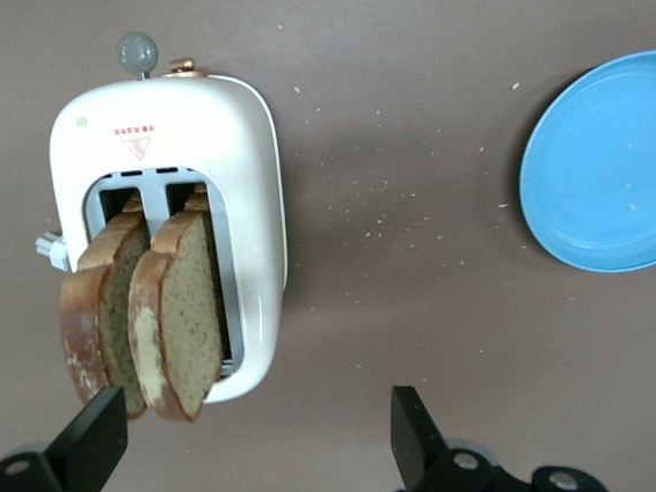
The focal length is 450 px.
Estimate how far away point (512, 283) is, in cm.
45.7
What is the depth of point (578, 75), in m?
0.396
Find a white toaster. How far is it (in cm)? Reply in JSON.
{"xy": [250, 175], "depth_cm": 27.3}
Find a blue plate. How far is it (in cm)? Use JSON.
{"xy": [598, 163], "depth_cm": 41.4}
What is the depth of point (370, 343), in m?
0.482
